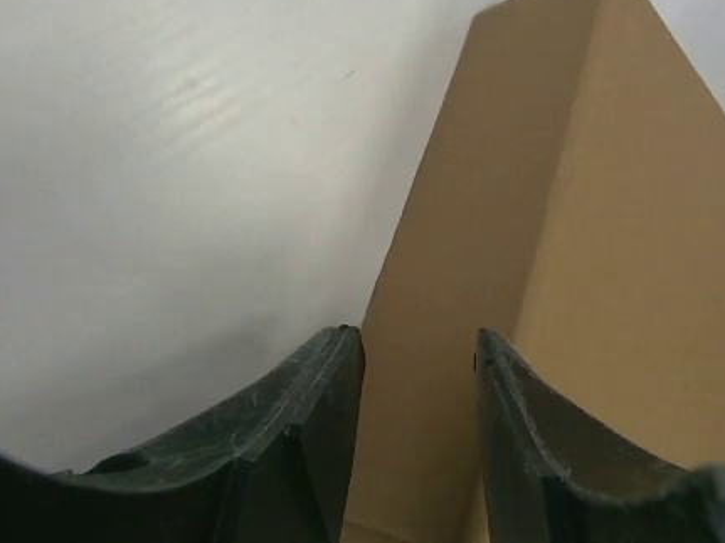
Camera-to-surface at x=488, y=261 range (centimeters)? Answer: Estimated at 17.0 centimeters.
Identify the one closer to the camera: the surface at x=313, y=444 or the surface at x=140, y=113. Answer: I'd say the surface at x=313, y=444.
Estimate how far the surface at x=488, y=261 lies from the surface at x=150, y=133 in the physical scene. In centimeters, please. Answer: About 8.8 centimeters, straight-line.
